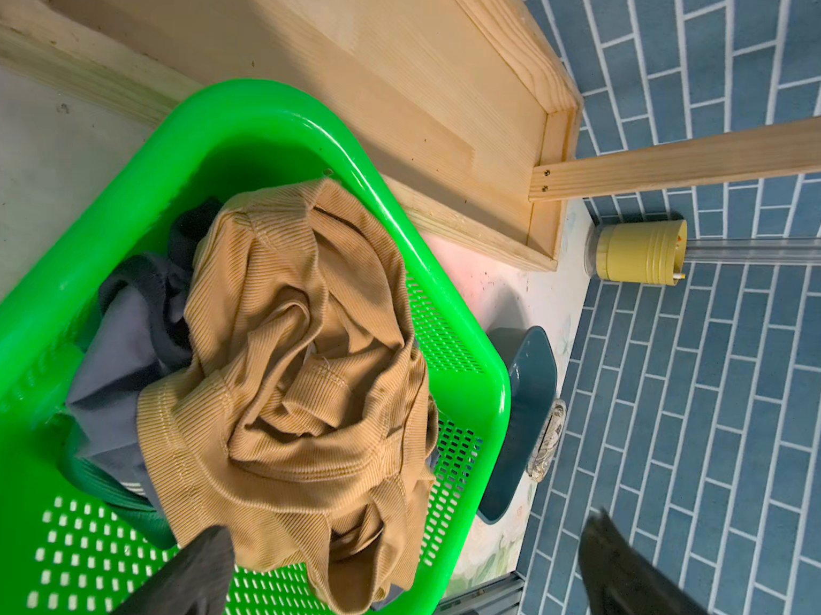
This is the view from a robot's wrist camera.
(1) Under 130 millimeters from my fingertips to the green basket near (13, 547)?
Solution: no
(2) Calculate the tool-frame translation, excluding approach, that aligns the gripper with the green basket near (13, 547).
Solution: 179 millimeters to the left and 71 millimeters down
